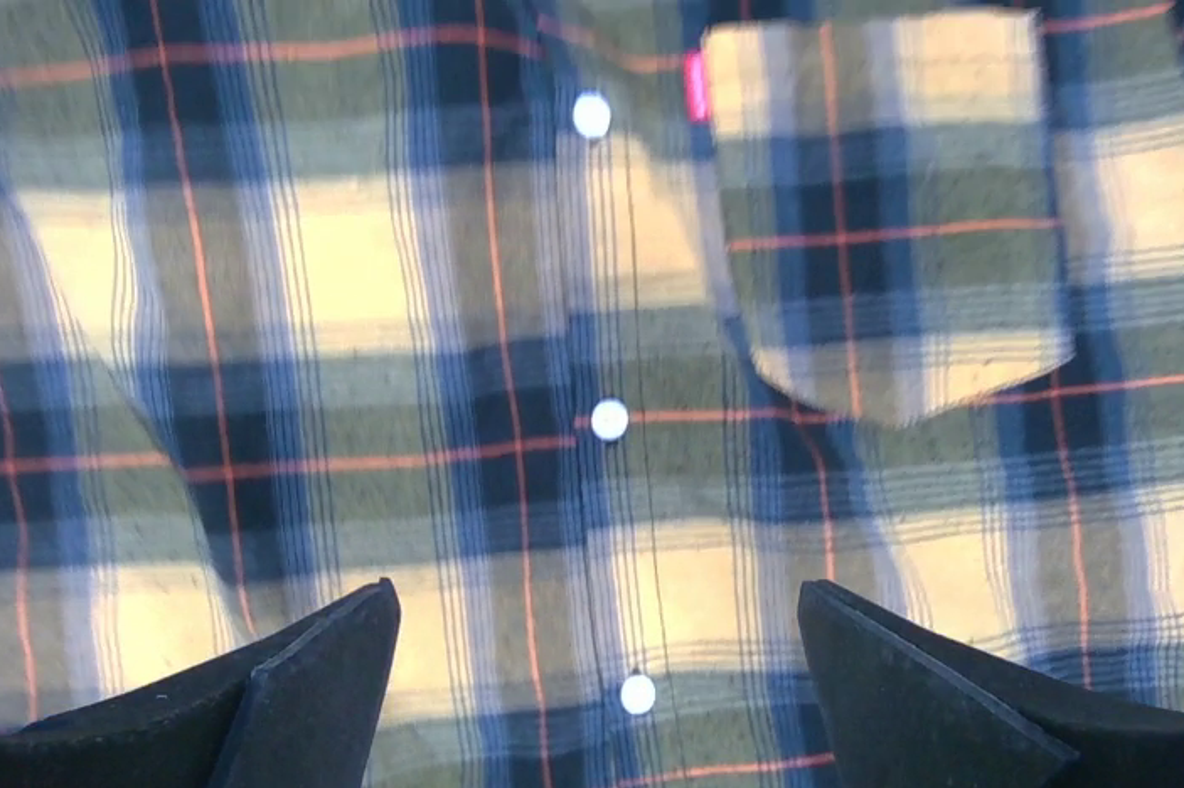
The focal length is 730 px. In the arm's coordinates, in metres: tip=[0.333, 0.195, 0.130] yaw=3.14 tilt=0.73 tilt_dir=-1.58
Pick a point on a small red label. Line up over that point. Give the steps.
Small red label: at (698, 96)
Where the gripper would land: (594, 511)
Offset right in the picture ≈ 0.037 m
Offset up in the picture ≈ 0.148 m
Picture right, in the arm's axes = (cos(yaw), sin(yaw)) = (cos(3.14), sin(3.14)) = (-1.000, 0.002)
Picture up, in the arm's axes = (-sin(yaw), cos(yaw)) = (-0.002, -1.000)
Move = offset right * picture right + offset up * picture up = 0.037 * (-1.000, 0.002) + 0.148 * (-0.002, -1.000) = (-0.037, -0.148) m
New position = tip + move = (0.333, 0.195) + (-0.037, -0.148) = (0.296, 0.047) m
Length of the move = sqrt((-0.037)^2 + (-0.148)^2) = 0.153 m
Already lined up (within 0.02 m)? 0.153 >= 0.02, so no
